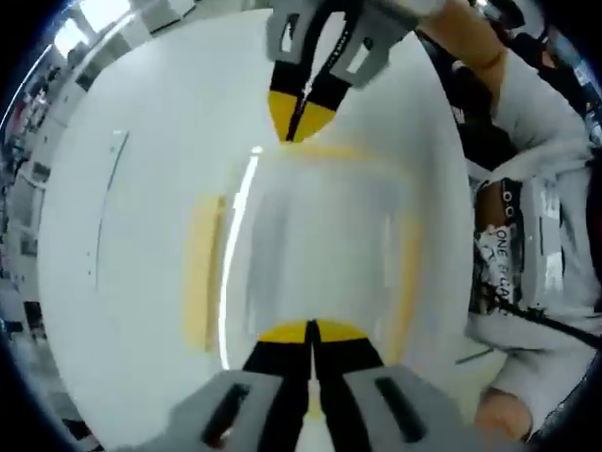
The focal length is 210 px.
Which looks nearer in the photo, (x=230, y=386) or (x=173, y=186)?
(x=230, y=386)

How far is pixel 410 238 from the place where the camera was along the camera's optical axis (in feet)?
0.671

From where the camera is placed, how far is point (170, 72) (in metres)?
0.279

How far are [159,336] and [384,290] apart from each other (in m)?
0.287

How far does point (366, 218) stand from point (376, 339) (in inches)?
5.26

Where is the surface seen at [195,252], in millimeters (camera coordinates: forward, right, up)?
(213, -121, -31)

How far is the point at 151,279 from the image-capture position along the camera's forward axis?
21.0 cm

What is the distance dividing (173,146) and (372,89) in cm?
29.9

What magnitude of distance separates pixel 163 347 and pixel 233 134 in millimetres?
298

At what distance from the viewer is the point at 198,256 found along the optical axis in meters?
0.212

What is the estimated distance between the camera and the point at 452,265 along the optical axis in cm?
19.6

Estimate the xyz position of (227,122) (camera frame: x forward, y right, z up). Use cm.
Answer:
(24.0, -10.0, 13.7)

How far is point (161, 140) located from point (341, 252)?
0.305 m

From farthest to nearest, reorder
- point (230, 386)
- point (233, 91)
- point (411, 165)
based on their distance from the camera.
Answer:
point (233, 91)
point (411, 165)
point (230, 386)

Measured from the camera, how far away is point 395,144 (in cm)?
22.4

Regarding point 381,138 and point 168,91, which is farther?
point 168,91

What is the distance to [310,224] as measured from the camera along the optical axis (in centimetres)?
21.2

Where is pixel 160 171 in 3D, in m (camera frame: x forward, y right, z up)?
(0.235, -0.200, 0.075)

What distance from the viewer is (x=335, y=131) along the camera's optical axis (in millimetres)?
229

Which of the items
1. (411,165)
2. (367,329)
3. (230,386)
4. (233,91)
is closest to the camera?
(230,386)

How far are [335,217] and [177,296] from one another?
20.6 cm

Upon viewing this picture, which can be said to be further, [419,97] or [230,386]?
[419,97]

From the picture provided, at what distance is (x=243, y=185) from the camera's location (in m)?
0.223
